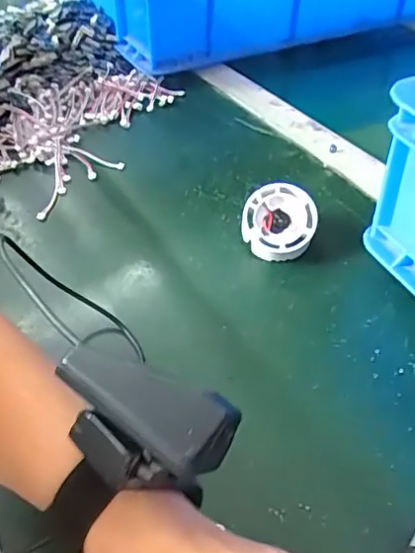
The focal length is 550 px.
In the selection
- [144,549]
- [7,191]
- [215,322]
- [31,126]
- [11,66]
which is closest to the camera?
[144,549]

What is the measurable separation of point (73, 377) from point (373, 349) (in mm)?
223

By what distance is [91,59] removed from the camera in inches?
25.79

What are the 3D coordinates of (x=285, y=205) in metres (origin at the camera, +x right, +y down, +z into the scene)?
(0.060, -0.055, 0.428)

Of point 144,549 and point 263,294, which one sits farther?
point 263,294

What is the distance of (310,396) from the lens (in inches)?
13.63

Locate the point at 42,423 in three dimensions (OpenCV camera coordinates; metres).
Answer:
(-0.072, 0.064, 0.238)

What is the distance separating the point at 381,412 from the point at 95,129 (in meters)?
0.405

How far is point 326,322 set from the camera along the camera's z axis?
385 mm

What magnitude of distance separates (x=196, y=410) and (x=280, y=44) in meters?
0.608

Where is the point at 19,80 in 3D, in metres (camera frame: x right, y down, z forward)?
(-0.215, -0.223, 0.634)

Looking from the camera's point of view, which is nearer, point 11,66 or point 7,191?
point 7,191

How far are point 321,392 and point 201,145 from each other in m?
0.299

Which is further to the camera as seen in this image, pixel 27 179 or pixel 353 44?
pixel 353 44

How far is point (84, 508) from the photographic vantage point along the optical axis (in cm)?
29.3

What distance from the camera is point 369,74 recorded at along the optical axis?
0.724m

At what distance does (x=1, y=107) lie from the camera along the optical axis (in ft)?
1.948

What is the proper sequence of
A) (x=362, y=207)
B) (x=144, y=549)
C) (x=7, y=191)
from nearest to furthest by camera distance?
(x=144, y=549), (x=362, y=207), (x=7, y=191)

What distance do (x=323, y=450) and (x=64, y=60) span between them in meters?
0.537

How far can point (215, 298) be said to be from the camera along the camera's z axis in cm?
40.6

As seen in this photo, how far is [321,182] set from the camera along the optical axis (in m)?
0.493

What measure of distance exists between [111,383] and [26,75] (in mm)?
541

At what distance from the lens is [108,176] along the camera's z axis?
52.7 centimetres
